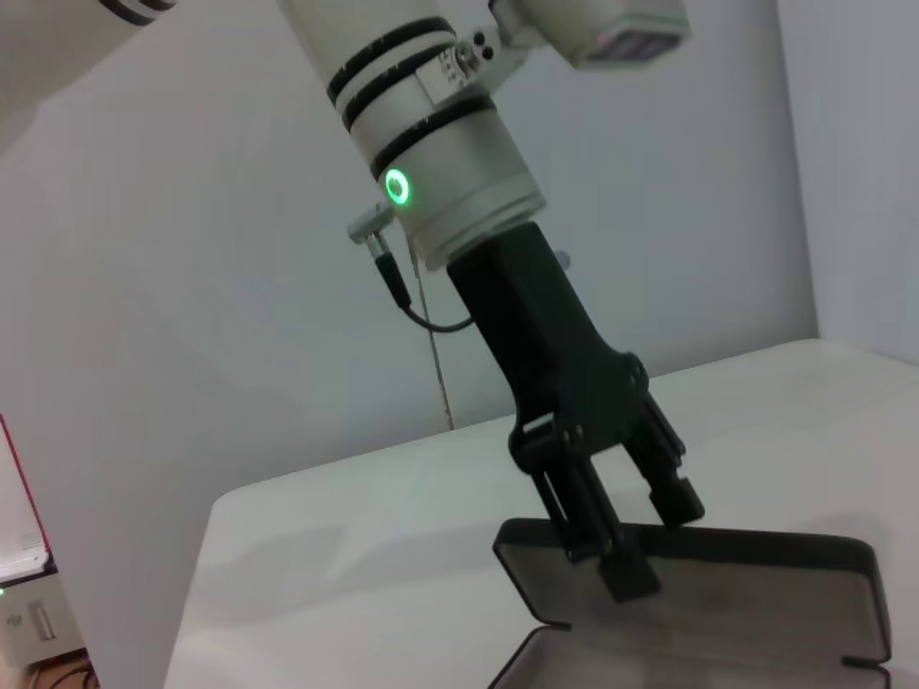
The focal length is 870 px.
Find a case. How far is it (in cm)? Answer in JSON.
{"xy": [744, 635], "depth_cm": 37.0}
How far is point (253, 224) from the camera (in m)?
0.745
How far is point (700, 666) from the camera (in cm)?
39.1
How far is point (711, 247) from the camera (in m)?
0.806
